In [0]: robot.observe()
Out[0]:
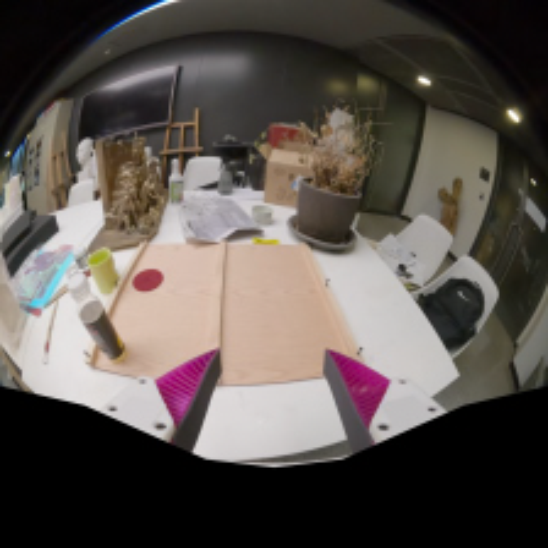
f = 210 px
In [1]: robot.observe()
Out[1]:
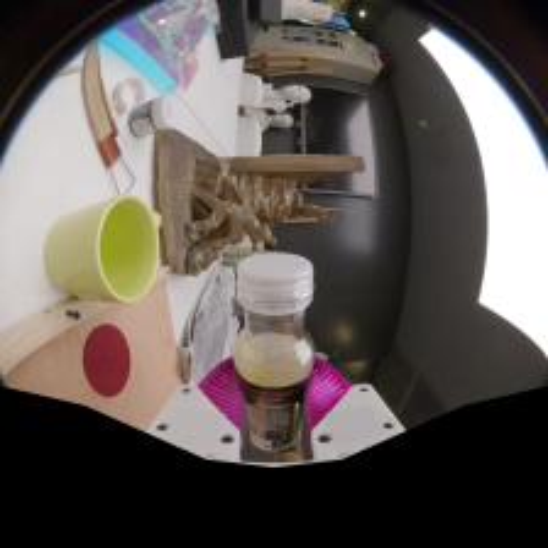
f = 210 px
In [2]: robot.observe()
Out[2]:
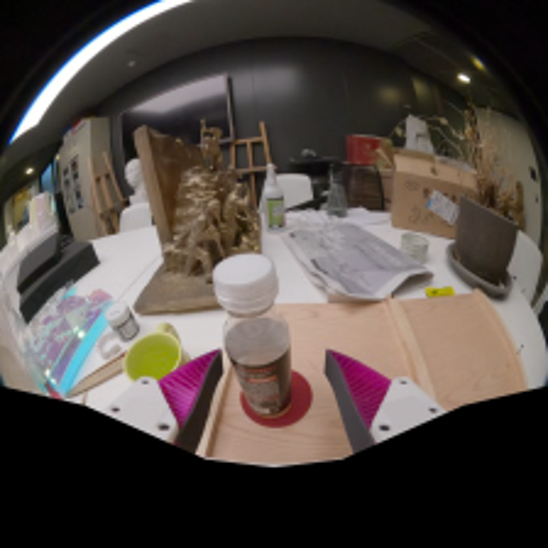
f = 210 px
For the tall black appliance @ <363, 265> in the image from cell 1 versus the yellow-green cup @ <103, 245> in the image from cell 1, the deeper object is the tall black appliance.
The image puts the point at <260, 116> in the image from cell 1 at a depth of 1718 millimeters.
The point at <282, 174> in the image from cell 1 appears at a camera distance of 450 millimeters.
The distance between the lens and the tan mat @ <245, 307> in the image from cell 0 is 477 millimeters.
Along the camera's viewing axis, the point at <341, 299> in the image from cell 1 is 2599 millimeters out.
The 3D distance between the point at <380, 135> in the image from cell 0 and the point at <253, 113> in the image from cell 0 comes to 2117 millimeters.
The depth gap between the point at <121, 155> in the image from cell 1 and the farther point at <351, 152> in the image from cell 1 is 1890 millimeters.
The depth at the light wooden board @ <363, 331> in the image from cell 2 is 315 millimeters.
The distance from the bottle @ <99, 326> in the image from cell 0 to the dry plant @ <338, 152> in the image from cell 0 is 826 millimeters.
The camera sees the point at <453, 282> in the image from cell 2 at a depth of 386 millimeters.
